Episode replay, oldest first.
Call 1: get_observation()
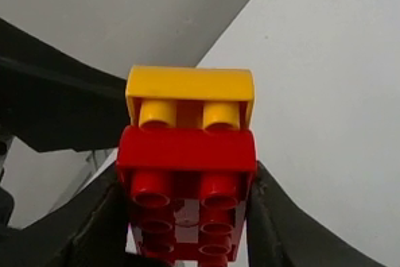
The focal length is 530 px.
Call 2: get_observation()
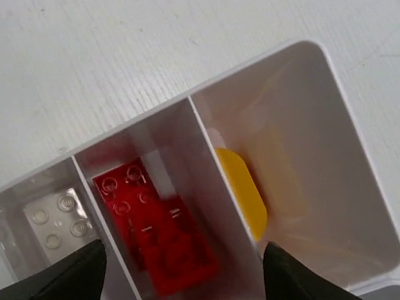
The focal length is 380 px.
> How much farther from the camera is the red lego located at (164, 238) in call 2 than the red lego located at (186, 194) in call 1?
8.4 centimetres
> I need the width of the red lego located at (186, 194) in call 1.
2.7 centimetres
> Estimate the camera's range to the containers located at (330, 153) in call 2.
15.4 centimetres
